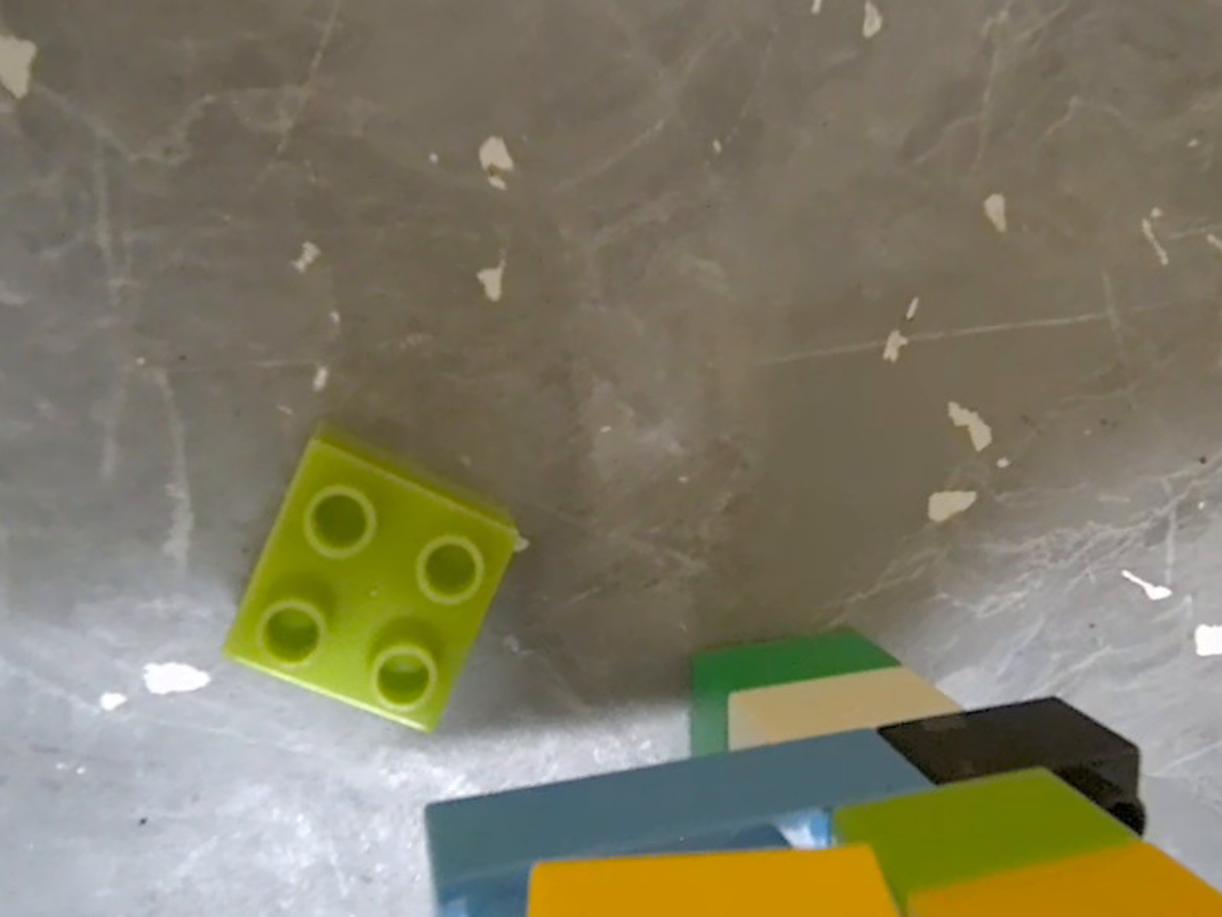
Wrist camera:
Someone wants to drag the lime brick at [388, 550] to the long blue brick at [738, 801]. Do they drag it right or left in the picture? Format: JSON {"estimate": "right"}
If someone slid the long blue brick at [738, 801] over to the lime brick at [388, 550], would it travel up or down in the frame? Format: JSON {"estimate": "up"}
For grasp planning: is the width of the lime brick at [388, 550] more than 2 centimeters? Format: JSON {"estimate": true}
